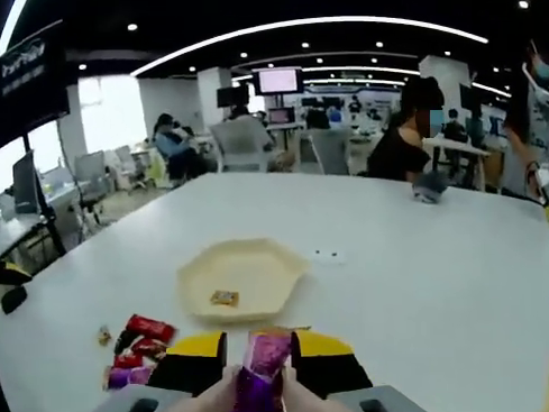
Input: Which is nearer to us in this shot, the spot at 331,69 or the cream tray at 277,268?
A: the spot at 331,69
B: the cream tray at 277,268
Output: B
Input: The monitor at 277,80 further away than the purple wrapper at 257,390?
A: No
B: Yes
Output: B
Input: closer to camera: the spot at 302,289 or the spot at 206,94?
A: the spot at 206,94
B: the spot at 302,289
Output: B
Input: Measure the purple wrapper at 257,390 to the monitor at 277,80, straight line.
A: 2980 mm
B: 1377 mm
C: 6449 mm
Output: A
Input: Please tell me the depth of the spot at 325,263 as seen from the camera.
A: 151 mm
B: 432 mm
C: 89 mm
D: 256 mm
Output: B
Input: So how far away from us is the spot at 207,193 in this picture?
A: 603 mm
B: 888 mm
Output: B
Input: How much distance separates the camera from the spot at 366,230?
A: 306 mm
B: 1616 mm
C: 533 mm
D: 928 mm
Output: C
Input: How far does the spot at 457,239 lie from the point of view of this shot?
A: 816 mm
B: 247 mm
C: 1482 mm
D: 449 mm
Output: D
